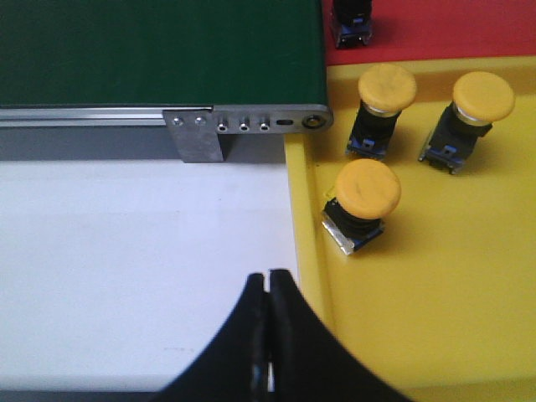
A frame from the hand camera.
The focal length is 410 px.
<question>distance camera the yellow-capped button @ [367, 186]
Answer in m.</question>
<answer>Its depth is about 0.239 m.</answer>
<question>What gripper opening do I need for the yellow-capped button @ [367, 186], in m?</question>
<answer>I'd say 0.037 m.</answer>
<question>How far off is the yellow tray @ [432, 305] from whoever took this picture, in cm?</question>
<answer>I'd estimate 28.2 cm.</answer>
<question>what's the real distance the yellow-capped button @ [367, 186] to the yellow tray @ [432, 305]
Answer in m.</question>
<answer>About 0.106 m apart.</answer>
